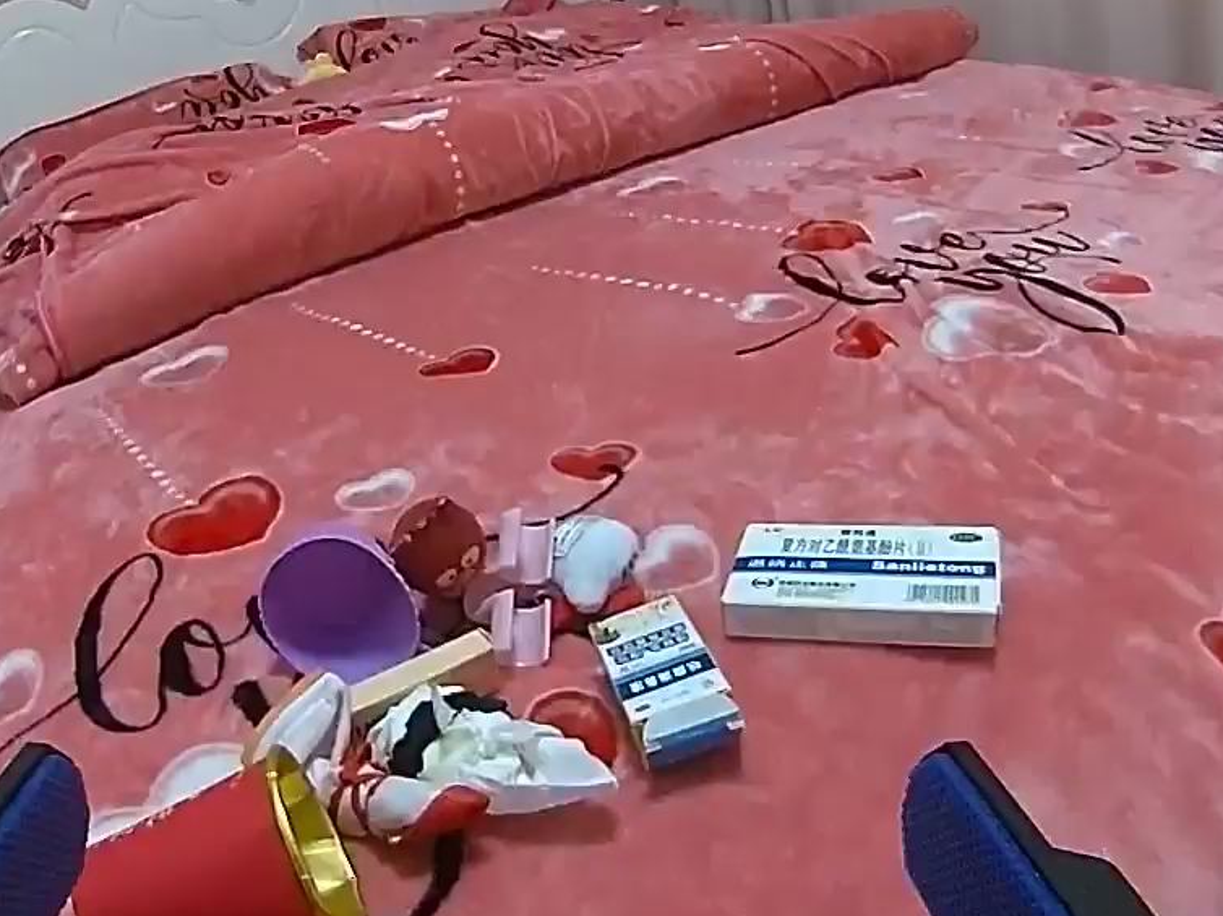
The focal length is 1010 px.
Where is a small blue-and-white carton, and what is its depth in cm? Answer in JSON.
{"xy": [662, 686], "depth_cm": 34.4}
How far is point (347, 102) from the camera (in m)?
1.471
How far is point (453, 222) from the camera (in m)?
1.132
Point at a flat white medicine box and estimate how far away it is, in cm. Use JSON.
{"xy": [865, 586], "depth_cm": 37.1}
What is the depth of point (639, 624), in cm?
38.2
